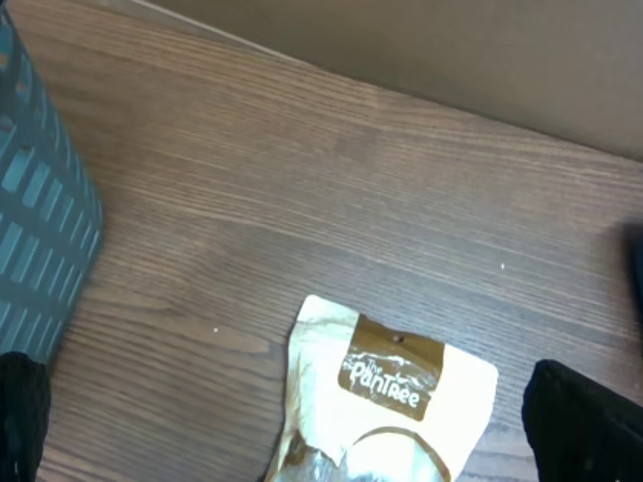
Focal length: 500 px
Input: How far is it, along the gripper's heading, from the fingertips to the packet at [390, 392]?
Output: 19.4 centimetres.
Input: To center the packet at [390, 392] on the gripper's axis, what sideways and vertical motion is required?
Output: Right: 8.0 centimetres, down: 20.6 centimetres.
